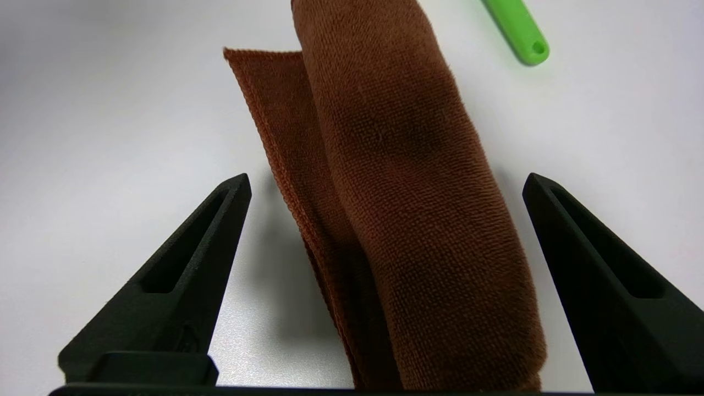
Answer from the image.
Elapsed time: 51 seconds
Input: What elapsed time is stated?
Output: The stated elapsed time is 51 seconds.
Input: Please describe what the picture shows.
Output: A folded brown cloth lies on a white surface between two black gripper fingers, with part of a green object visible near the top right.
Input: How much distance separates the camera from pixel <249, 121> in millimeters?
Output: 170
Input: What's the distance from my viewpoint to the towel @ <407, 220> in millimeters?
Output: 106
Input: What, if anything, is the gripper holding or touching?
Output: Nothing that can be clearly seen
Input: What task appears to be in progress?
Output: The gripper appears to be folding or preparing to pick up a brown cloth.
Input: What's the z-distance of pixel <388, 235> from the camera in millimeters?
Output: 107
